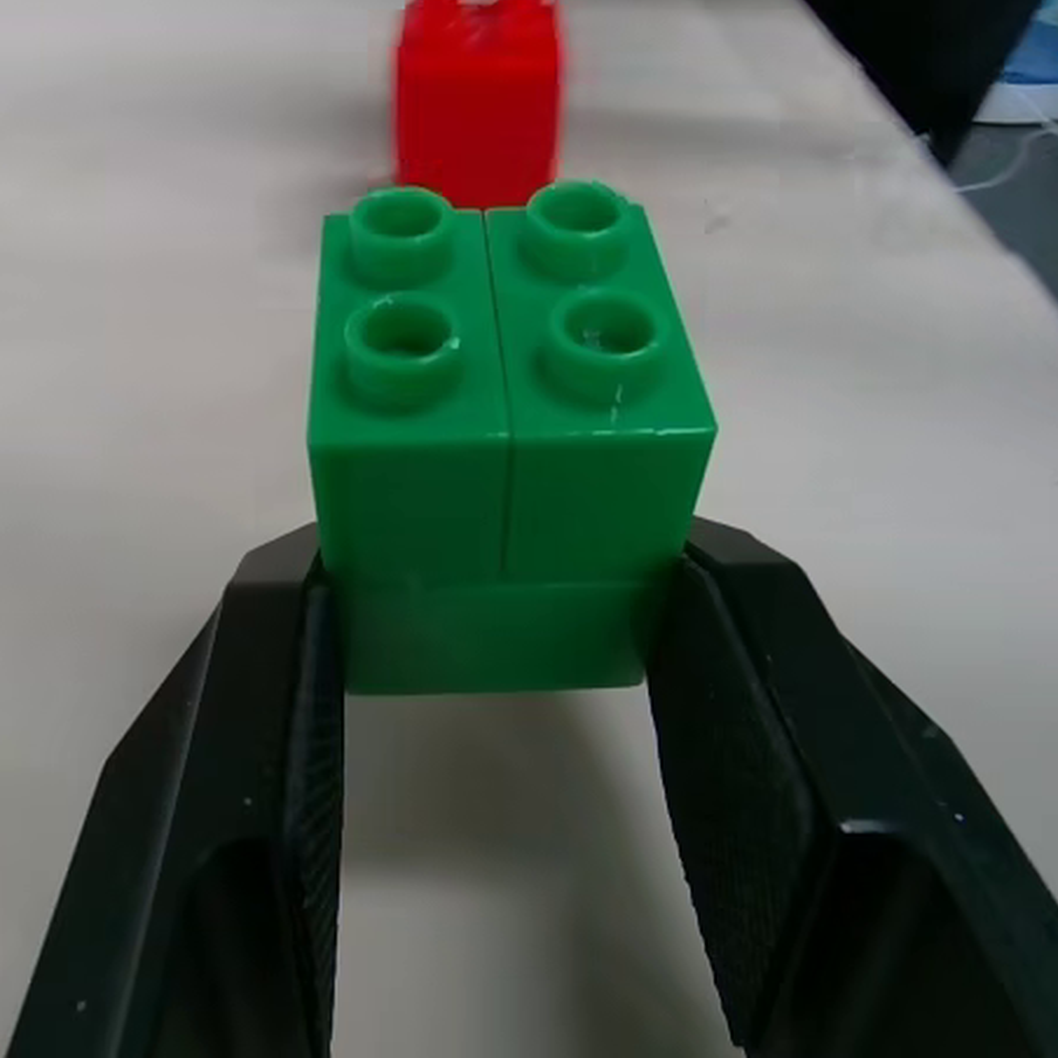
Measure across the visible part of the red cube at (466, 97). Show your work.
Real size ~ 2.9 cm
Edges: (394, 97), (562, 97)
Size in pixels = 562 - 394 = 168 px
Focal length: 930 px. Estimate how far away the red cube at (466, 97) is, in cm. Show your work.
Distance from the camera = focal length * real size / size in pixels = 930 * 2.9 / 168 = 16.1 cm
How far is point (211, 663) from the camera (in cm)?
7.3
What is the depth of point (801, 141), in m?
0.21
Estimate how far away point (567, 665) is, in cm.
9.5
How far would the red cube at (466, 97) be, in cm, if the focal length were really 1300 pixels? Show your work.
Distance from the camera = focal length * real size / size in pixels = 1300 * 2.9 / 168 = 22.4 cm
